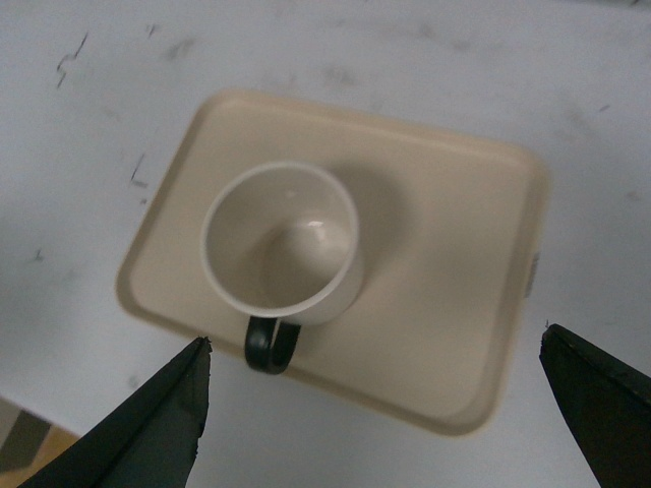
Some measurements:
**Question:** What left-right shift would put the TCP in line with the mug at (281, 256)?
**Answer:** Close to 1.7 in to the left.

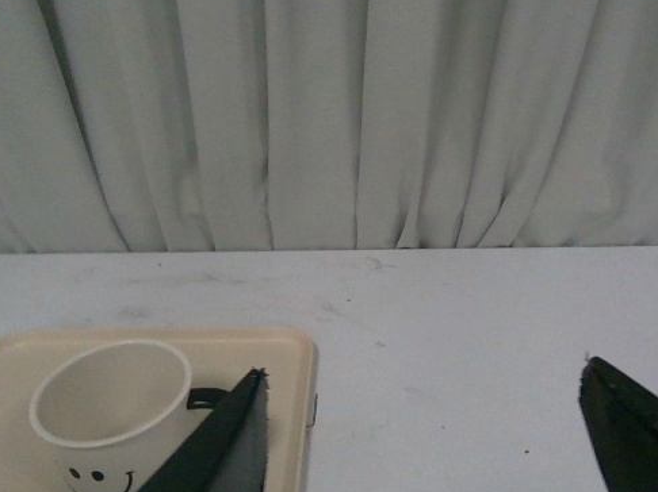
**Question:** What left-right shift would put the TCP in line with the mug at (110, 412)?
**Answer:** Close to 7.1 in to the left.

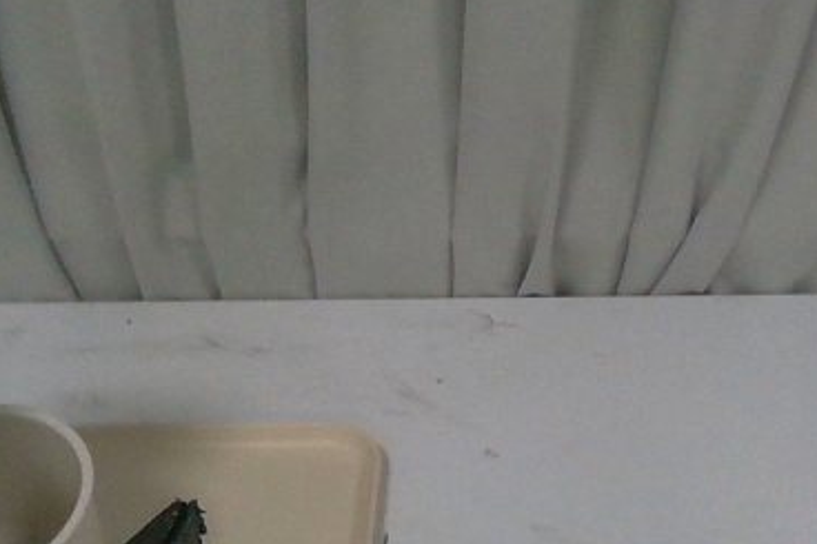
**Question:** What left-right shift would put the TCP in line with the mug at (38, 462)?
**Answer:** Close to 7.7 in to the left.

